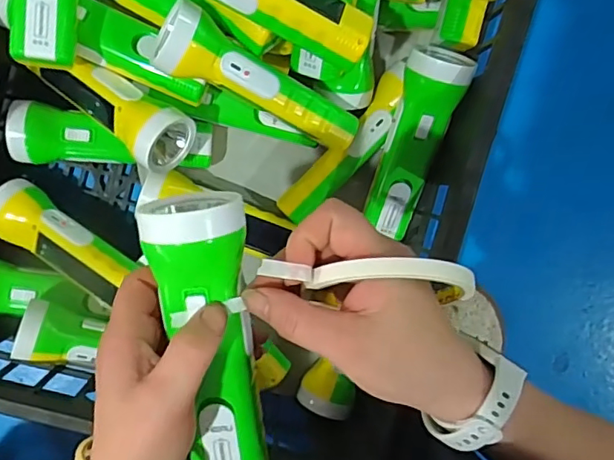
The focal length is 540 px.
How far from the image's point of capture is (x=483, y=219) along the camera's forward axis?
53.6 centimetres

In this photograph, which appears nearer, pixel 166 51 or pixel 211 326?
pixel 211 326

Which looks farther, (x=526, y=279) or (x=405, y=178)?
(x=526, y=279)

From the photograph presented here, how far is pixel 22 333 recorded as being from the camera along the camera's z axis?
428 mm

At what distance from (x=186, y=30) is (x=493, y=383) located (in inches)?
11.62

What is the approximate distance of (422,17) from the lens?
475mm

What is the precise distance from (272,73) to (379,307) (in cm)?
22.7

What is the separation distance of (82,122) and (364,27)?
10.04 inches

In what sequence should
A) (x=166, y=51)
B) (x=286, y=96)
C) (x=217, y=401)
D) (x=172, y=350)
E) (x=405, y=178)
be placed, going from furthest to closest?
(x=405, y=178) > (x=286, y=96) > (x=166, y=51) > (x=217, y=401) > (x=172, y=350)

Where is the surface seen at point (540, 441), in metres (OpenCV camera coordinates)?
(0.124, 0.112, 0.286)

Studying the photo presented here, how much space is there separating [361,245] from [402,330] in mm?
44

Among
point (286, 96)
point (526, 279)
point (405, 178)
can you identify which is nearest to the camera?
point (286, 96)

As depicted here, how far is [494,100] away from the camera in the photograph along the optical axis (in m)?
0.396

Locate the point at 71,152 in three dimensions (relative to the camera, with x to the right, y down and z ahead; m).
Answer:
(-0.202, -0.067, 0.464)

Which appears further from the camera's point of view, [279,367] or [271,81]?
[279,367]

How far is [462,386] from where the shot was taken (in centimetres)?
26.6

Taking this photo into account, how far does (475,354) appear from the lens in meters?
0.278

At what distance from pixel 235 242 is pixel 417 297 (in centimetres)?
9.5

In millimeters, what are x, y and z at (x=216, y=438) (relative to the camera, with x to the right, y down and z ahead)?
(-49, 114, 294)

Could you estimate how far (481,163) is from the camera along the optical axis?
39.2 centimetres

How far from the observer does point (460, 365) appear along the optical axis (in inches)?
10.52

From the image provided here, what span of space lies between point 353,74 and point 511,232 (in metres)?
0.226

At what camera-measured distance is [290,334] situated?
259mm
